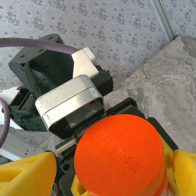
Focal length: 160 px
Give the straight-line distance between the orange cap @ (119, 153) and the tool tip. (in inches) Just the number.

0.5

